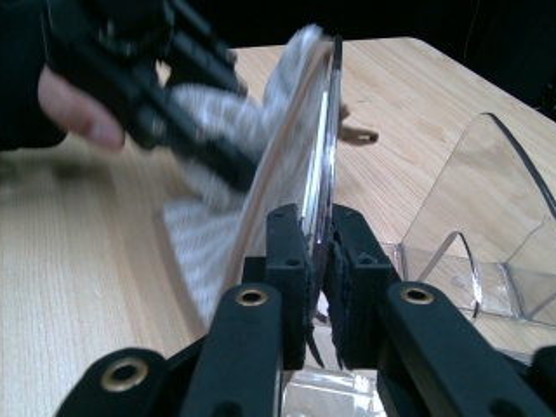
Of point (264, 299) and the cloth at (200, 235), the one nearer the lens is point (264, 299).
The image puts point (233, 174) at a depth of twenty-one centimetres.
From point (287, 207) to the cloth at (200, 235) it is fifteen centimetres.
